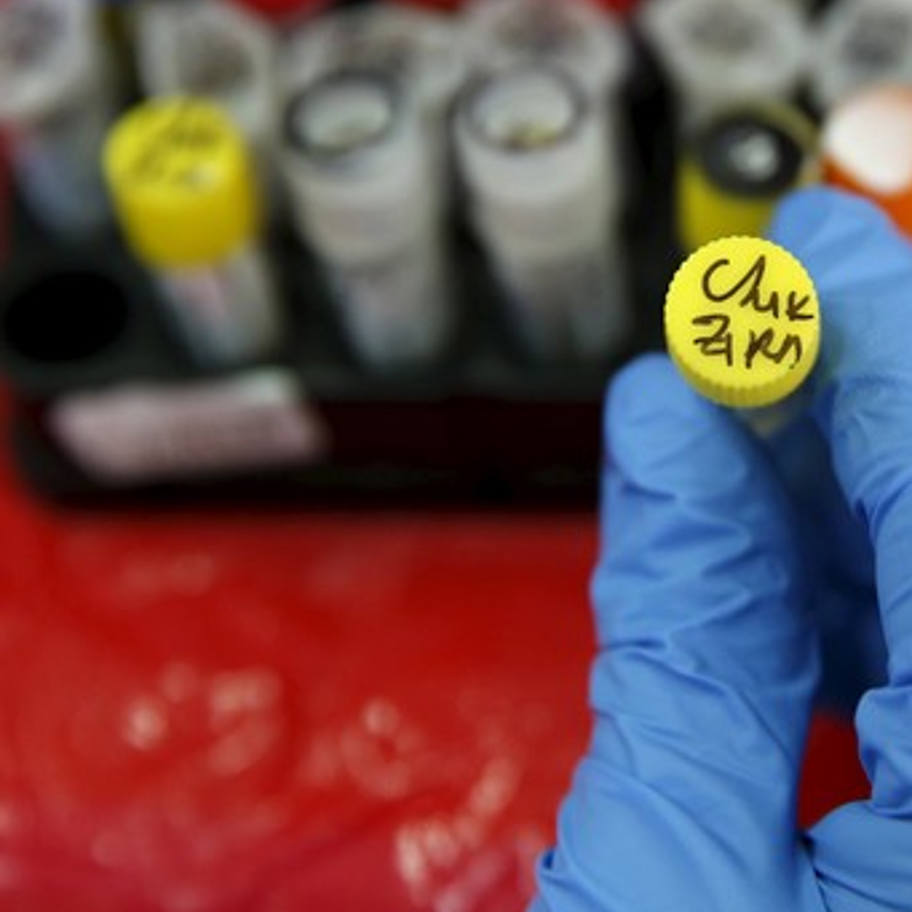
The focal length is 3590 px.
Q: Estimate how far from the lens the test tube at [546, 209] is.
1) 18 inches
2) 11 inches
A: 2) 11 inches
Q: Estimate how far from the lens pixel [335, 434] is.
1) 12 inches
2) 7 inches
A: 1) 12 inches
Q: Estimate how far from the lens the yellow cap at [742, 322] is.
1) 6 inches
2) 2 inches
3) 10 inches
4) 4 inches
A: 3) 10 inches
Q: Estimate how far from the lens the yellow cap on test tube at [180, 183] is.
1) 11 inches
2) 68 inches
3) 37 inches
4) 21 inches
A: 1) 11 inches
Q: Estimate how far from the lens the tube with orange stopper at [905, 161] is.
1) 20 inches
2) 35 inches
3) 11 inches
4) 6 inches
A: 3) 11 inches
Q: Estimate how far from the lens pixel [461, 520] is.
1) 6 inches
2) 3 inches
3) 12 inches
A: 3) 12 inches
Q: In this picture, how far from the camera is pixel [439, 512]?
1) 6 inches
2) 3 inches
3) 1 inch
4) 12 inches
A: 4) 12 inches
